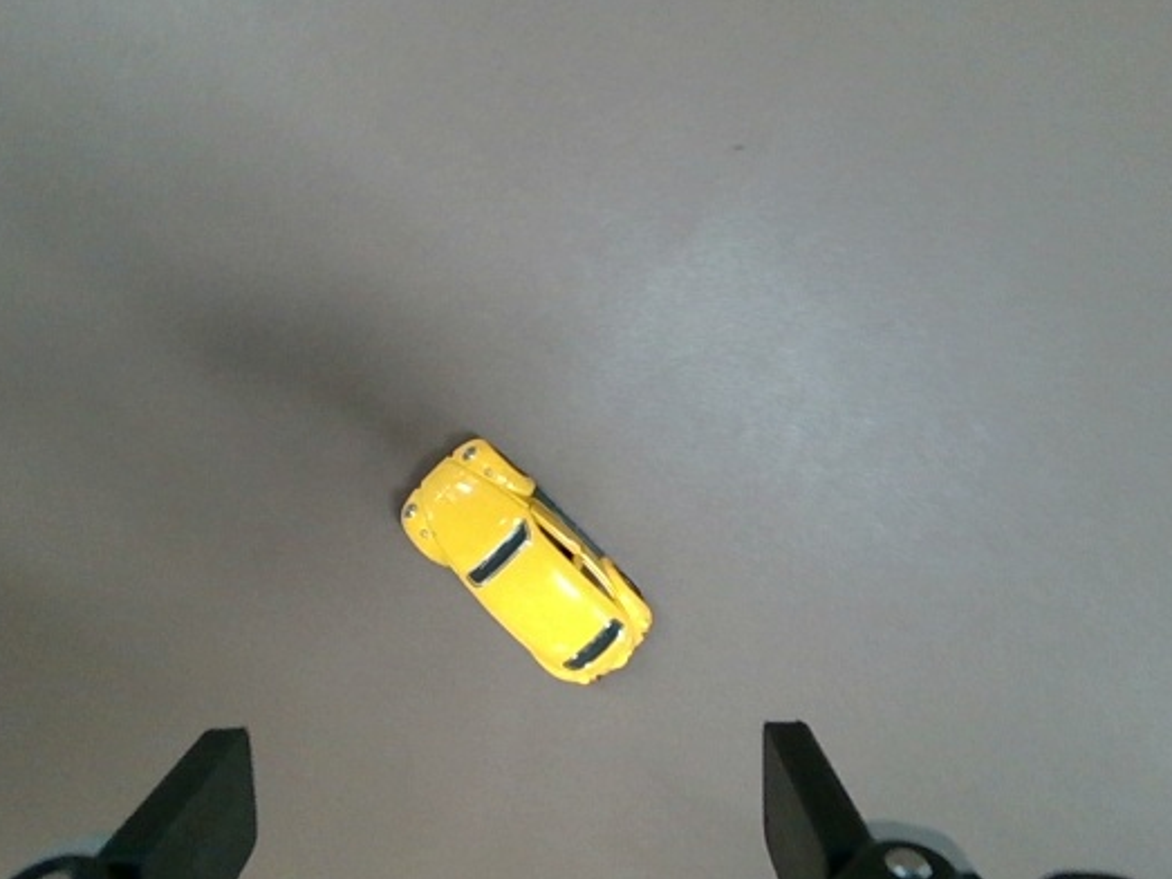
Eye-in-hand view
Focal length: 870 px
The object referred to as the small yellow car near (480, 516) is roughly 99 mm long.
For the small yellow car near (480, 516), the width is 43 mm.
